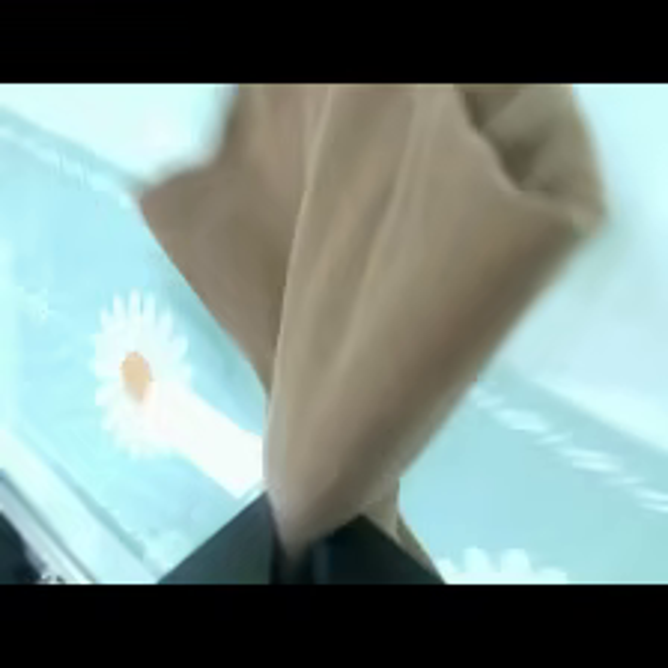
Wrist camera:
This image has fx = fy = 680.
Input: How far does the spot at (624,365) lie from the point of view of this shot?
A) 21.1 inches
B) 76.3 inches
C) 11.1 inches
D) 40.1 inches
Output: C) 11.1 inches
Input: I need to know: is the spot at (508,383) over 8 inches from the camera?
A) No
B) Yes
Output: B) Yes
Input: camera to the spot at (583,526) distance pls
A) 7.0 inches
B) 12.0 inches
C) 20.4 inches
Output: B) 12.0 inches
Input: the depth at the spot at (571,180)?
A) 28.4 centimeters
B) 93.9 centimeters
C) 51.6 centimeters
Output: A) 28.4 centimeters
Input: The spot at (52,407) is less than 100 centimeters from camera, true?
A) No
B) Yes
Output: B) Yes
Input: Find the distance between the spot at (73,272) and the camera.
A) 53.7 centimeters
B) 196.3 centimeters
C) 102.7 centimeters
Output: A) 53.7 centimeters
